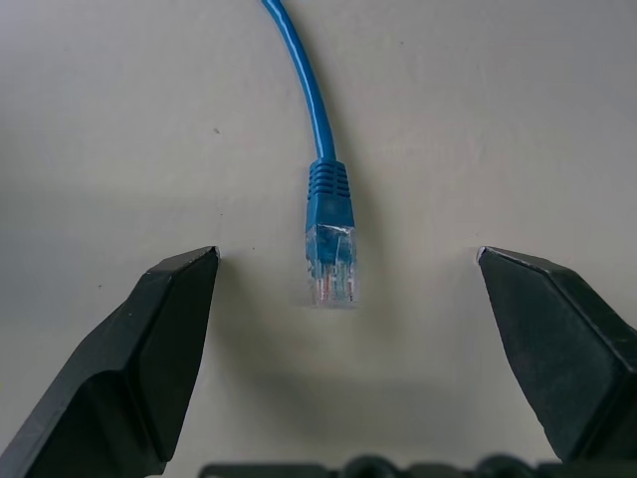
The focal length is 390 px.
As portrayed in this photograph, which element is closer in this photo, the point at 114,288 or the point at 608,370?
the point at 608,370

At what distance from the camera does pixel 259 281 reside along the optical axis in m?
0.104

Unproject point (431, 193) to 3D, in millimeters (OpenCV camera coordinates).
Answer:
(32, -13, 112)

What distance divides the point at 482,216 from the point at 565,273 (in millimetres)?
37

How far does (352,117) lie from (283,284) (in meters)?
0.053

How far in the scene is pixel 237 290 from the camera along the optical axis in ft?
0.338

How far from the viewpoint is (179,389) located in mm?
77

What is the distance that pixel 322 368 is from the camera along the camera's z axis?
0.099 m

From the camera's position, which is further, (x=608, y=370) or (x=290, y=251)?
(x=290, y=251)

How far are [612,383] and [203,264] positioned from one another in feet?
0.262

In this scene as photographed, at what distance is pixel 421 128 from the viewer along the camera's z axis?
0.117m

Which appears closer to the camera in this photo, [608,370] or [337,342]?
[608,370]

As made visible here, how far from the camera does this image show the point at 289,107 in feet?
0.379

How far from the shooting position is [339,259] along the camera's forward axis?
3.89 inches

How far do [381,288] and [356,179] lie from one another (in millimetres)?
31

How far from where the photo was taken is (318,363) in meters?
0.100

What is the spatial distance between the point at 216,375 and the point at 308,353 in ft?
0.077

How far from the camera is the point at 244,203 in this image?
0.355 ft

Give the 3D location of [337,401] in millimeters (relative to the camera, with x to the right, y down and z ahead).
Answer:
(5, 40, 98)

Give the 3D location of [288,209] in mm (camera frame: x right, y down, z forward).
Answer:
(-8, -8, 108)
